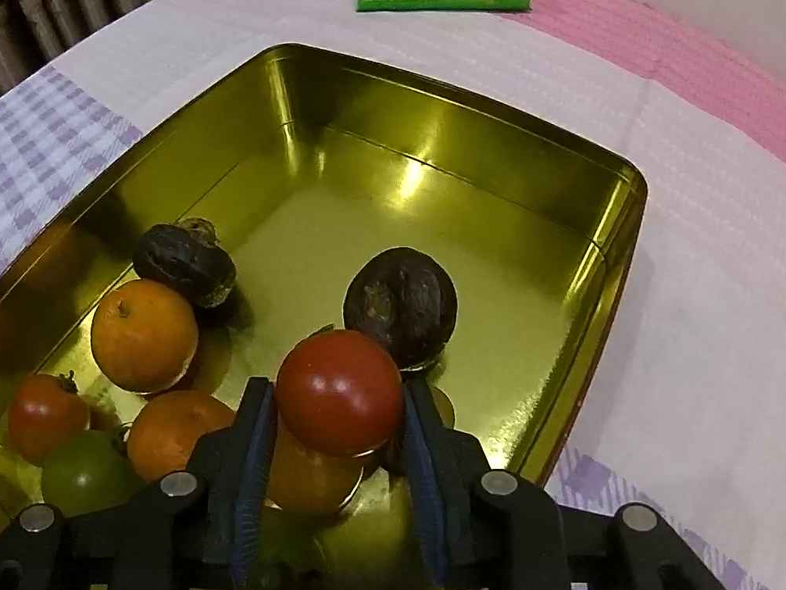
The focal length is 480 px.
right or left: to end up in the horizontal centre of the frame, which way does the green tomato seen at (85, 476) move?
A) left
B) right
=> B) right
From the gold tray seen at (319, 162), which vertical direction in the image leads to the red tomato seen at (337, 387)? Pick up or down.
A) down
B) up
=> A) down
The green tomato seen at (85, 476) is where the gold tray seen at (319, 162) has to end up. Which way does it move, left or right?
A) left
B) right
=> A) left
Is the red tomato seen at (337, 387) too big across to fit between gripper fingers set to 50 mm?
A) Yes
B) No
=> B) No
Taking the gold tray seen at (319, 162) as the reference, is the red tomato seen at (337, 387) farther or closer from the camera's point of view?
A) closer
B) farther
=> A) closer
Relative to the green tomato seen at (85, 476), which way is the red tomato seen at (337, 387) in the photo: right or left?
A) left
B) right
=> B) right
